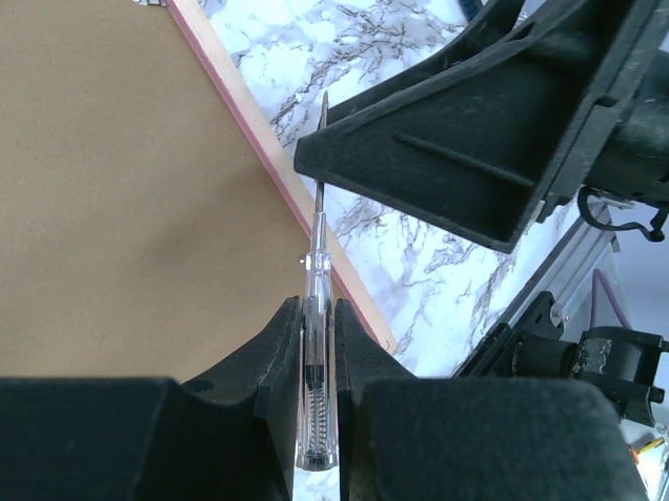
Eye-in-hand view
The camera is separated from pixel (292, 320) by 0.120 metres.
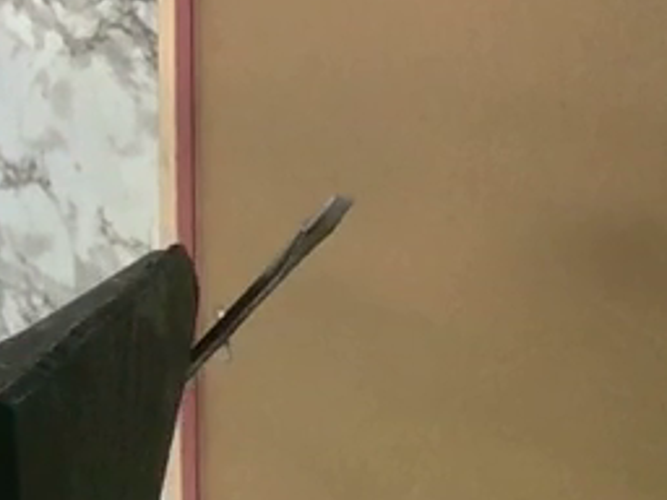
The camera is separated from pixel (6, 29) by 0.613 metres.
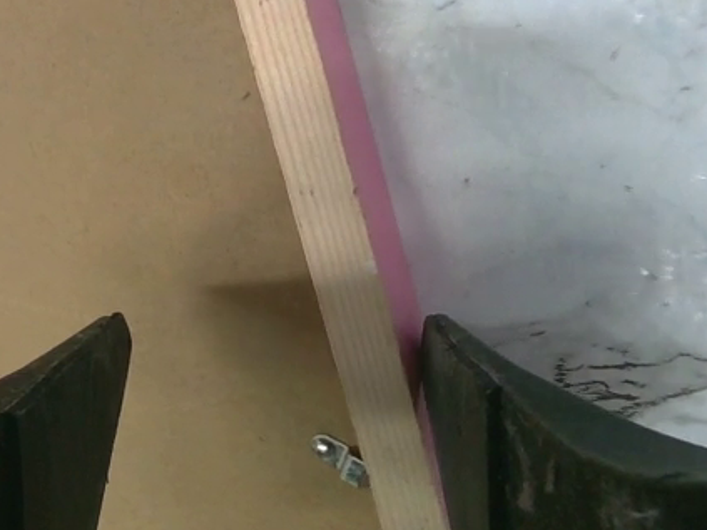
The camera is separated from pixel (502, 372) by 0.108 metres.
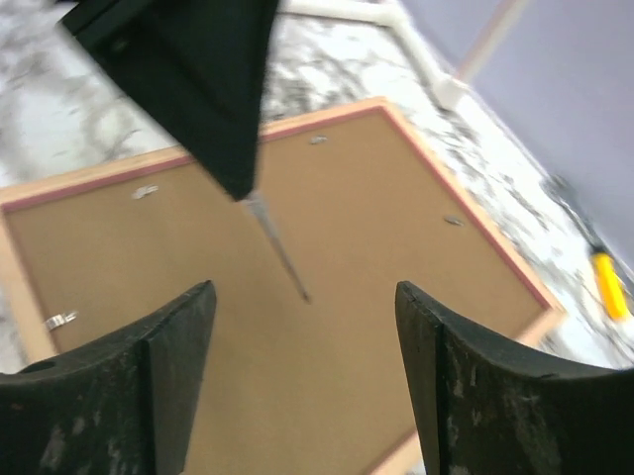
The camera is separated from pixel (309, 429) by 0.283 metres.
